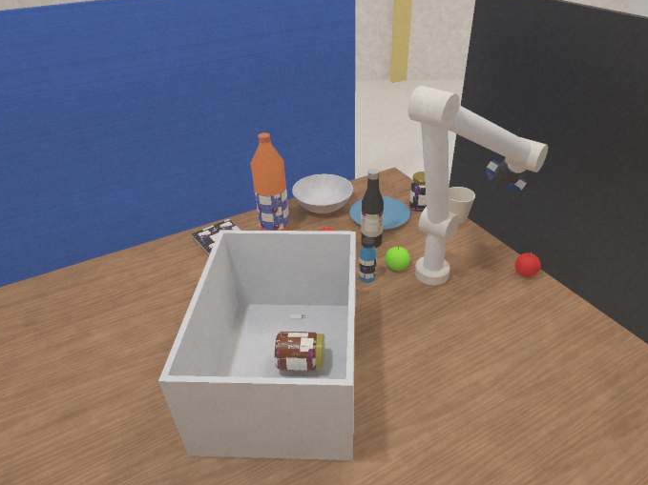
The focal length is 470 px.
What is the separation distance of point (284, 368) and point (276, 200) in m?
0.50

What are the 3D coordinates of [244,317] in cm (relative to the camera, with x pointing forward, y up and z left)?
(114.0, -18.1, 18.9)

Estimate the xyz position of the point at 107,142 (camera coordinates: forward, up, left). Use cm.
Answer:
(149.2, 30.9, 66.9)

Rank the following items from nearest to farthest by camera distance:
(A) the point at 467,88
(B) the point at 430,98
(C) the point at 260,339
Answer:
(B) the point at 430,98 → (C) the point at 260,339 → (A) the point at 467,88

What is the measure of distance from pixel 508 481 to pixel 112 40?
1447 millimetres

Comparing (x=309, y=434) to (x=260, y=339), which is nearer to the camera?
(x=309, y=434)

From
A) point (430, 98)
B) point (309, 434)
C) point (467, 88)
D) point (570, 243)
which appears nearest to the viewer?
point (309, 434)

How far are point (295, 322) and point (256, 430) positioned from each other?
34.3 centimetres

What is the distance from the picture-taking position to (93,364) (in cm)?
104.9

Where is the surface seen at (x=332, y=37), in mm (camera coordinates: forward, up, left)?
(1664, 717, -30)

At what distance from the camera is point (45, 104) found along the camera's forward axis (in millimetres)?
1361

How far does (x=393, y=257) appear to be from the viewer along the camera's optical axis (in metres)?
1.23

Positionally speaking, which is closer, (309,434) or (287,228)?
(309,434)

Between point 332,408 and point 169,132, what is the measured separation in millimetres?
1147

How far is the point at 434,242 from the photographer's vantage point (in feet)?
3.76

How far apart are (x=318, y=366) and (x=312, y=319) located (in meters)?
0.17

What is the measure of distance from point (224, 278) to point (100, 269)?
463mm

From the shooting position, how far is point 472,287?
119.8cm

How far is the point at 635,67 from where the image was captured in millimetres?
1149

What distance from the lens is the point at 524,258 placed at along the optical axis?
119.6 cm

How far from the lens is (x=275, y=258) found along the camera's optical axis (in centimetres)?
108.2

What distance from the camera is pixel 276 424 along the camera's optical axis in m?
0.79
